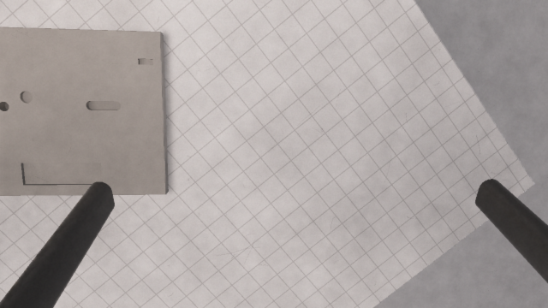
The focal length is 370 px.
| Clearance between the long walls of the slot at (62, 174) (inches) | 0.7 |
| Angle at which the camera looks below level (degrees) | 79 |
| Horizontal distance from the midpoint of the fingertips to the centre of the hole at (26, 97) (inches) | 6.9 |
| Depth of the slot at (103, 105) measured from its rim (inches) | 0.2 |
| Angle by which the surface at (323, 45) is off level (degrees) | 0 |
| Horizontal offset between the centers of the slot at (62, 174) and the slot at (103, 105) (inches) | 2.5 |
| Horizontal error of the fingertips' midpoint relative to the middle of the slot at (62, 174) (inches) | 6.2 |
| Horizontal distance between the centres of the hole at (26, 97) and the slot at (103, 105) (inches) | 2.2 |
